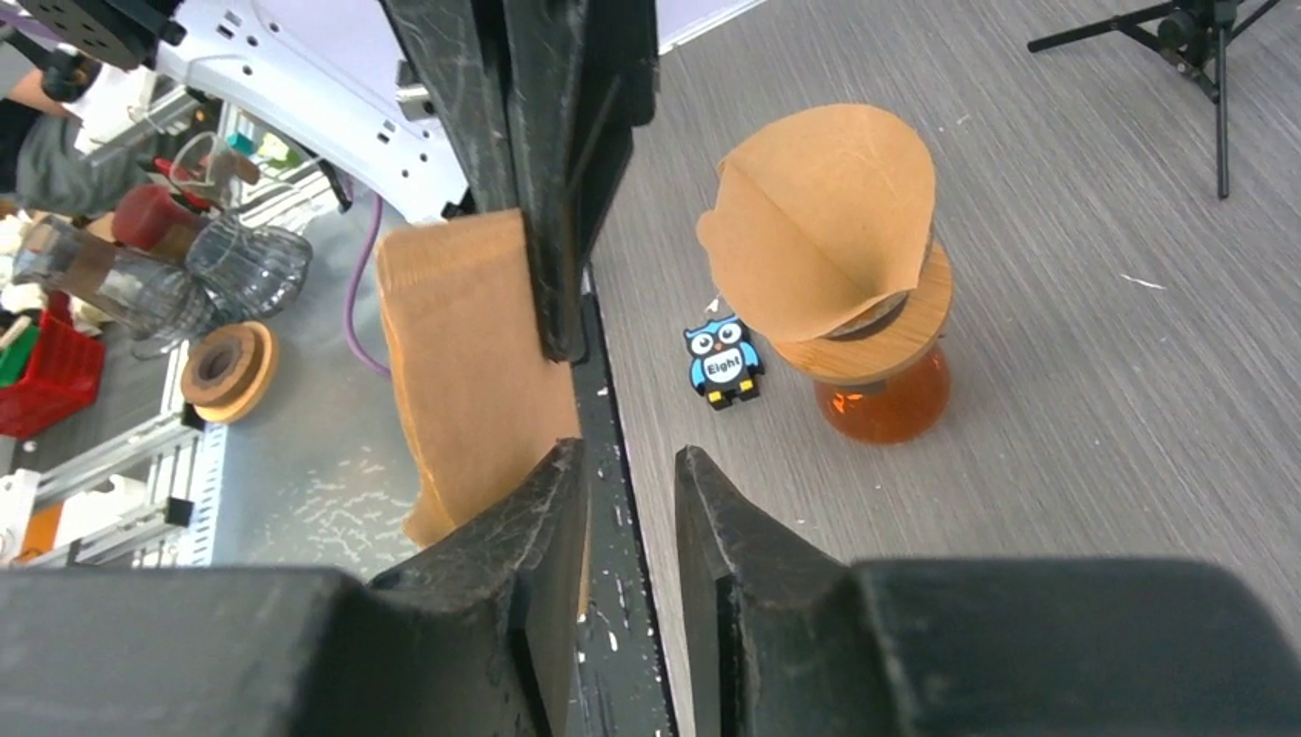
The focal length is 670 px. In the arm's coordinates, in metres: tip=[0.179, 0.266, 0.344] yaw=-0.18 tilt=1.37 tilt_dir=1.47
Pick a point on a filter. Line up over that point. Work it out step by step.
Filter: pixel (462, 346)
Going straight down, the gripper lands at: (828, 624)
Offset right in the image ≈ -0.009 m
Offset up in the image ≈ 0.003 m
Image right, in the arm's axes = (cos(yaw), sin(yaw)) = (cos(-0.18), sin(-0.18)) = (0.984, -0.179)
Image up, in the arm's axes = (-sin(yaw), cos(yaw)) = (0.179, 0.984)
Move = offset right · image right + offset up · image up = -0.009 · (0.984, -0.179) + 0.003 · (0.179, 0.984) = (-0.008, 0.005) m
Goal = tip + move = (0.179, 0.266) + (-0.008, 0.005) = (0.171, 0.271) m
Length of the move = √((-0.008)² + 0.005²) = 0.009 m
Lined up before the move (within 0.02 m)? 0.009 < 0.02, so yes
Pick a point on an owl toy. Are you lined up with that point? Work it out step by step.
Owl toy: pixel (721, 361)
Going straight down, the gripper lands at: (828, 624)
Offset right in the image ≈ -0.053 m
Offset up in the image ≈ 0.191 m
Image right, in the arm's axes = (cos(yaw), sin(yaw)) = (cos(-0.18), sin(-0.18)) = (0.984, -0.179)
Image up, in the arm's axes = (-sin(yaw), cos(yaw)) = (0.179, 0.984)
Move = offset right · image right + offset up · image up = -0.053 · (0.984, -0.179) + 0.191 · (0.179, 0.984) = (-0.018, 0.197) m
Goal = tip + move = (0.179, 0.266) + (-0.018, 0.197) = (0.161, 0.463) m
Length of the move = √((-0.018)² + 0.197²) = 0.198 m
Lined up (within 0.02 m)? 0.198 ≥ 0.02, so no
